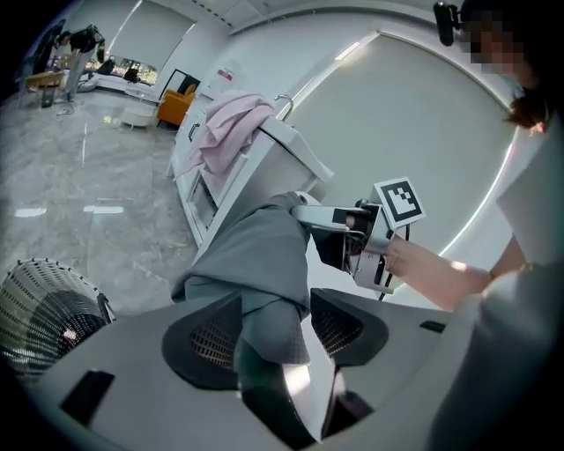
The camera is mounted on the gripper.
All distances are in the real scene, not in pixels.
<question>How distant is pixel (174,188) from pixel (344,173)?</question>
<answer>A string stretched from pixel (344,173) to pixel (174,188) would measure 1.314 m.</answer>
<question>How distant is pixel (346,225) from pixel (202,238)?</question>
<answer>A string stretched from pixel (202,238) to pixel (346,225) would measure 0.649 m.</answer>
<question>How distant is pixel (346,194) from pixel (380,255)?</question>
<answer>A string stretched from pixel (380,255) to pixel (346,194) would measure 0.746 m.</answer>
<question>Pixel (376,231) nearer to the lens than pixel (346,194)?</question>
<answer>Yes</answer>
<question>Which one is more distant from the lens: pixel (346,225) or pixel (202,238)?</question>
<answer>Comparing how far pixel (346,225) and pixel (202,238) are from the camera, the farther is pixel (202,238).</answer>
<question>Let me know the depth of pixel (344,173).</question>
<answer>From the viewpoint of this photo, pixel (344,173) is 0.779 m away.</answer>
<question>Depth reading at pixel (174,188)?</question>
<answer>The distance between the lens and pixel (174,188) is 0.927 m.</answer>
<question>Need depth of pixel (380,255) from the camera.</question>
<answer>From where the picture was taken, pixel (380,255) is about 0.147 m away.</answer>
